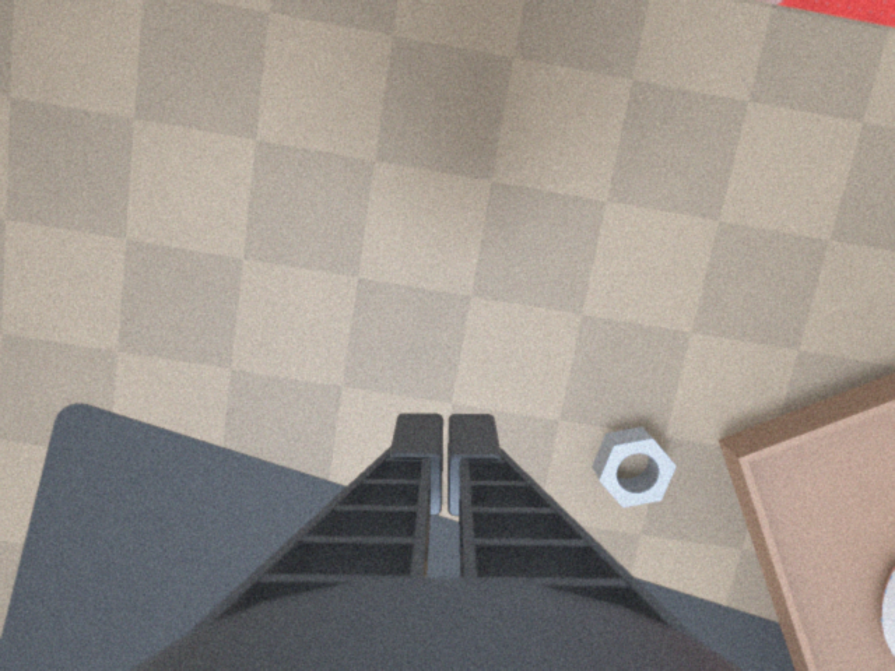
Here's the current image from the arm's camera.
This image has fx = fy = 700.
### Am I, at my fingertips, closer than 30 cm to the nut?
Yes

### how much further does the gripper need to advance to be level with the point at x=848, y=59
Answer in a sentence.
For the fingertips to be even with the point at x=848, y=59, the arm must advance 12.3 cm.

### left/right + up/down from the tool axis to the point at x=778, y=320
Answer in a sentence.
The end effector points straight at the point at x=778, y=320 after shifting 12.7 cm to the right and 0.1 cm up.

